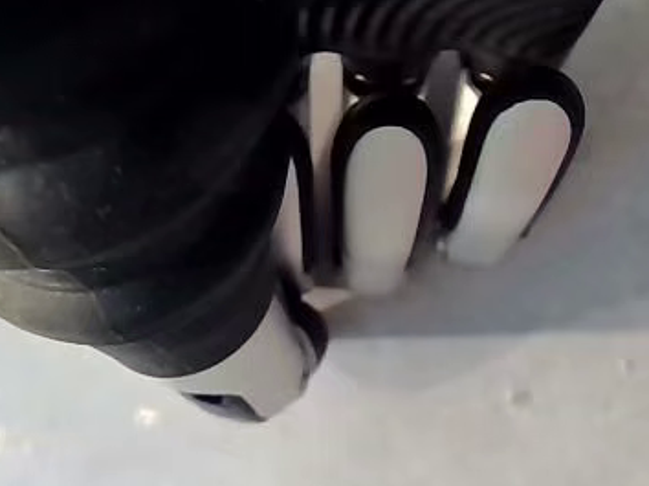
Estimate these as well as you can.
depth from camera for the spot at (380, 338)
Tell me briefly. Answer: The camera is separated from the spot at (380, 338) by 11.4 cm.
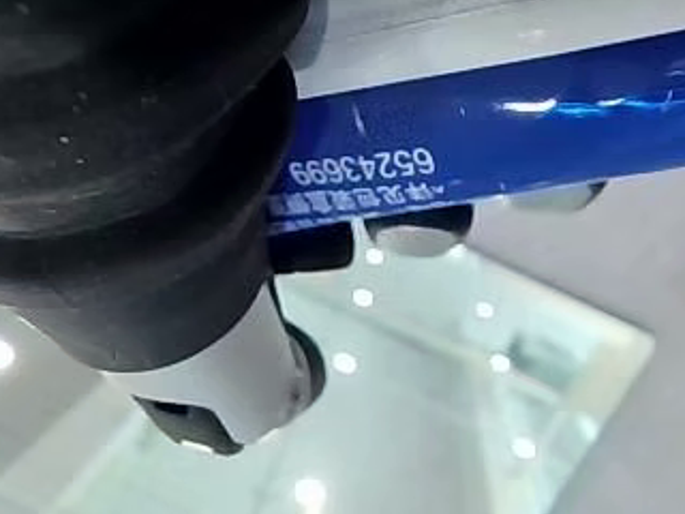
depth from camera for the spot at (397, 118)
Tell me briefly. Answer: The camera is separated from the spot at (397, 118) by 7.8 cm.
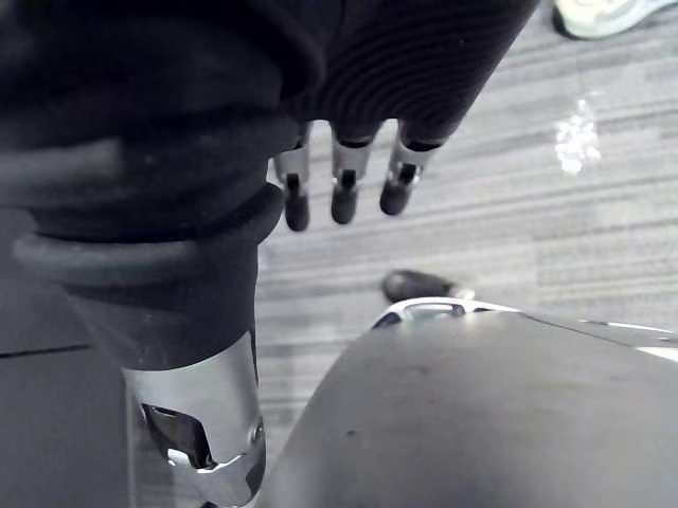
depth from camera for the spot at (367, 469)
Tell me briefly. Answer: The camera is separated from the spot at (367, 469) by 8.8 cm.
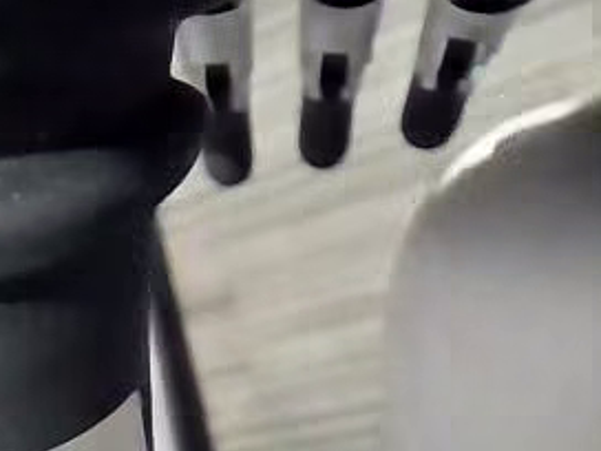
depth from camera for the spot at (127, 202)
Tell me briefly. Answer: The camera is separated from the spot at (127, 202) by 5.6 cm.
